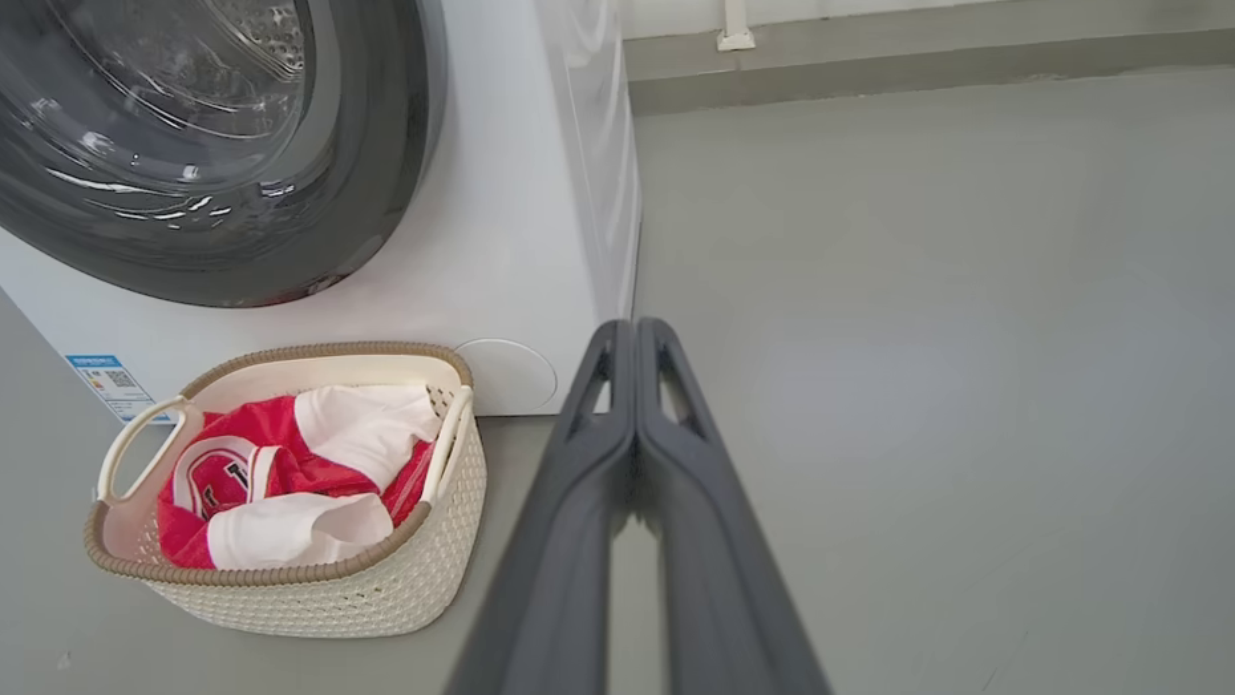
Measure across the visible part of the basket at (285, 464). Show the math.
Physical size ≈ 25.9 cm
Edges: (285, 348), (285, 634)
Size in pixels = 634 - 348 = 286 px
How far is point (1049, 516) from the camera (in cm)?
54.8
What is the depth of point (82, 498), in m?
0.73
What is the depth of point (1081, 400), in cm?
63.7
